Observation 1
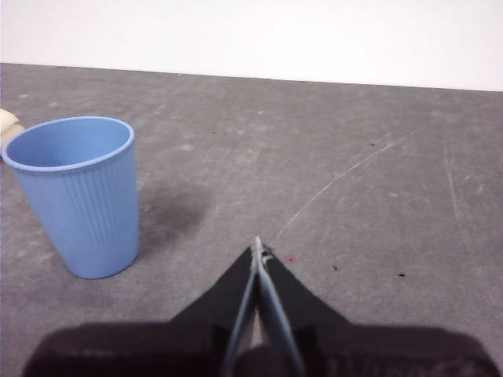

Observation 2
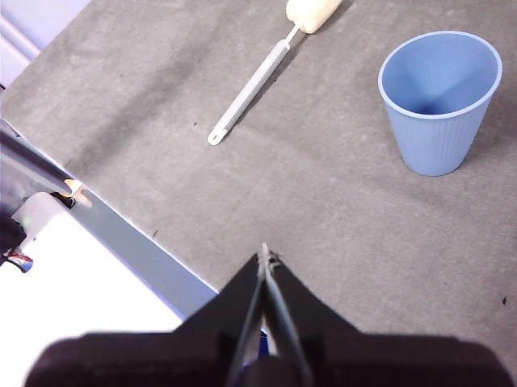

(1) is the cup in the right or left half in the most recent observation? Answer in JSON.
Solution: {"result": "right"}
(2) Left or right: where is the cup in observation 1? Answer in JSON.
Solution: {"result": "left"}
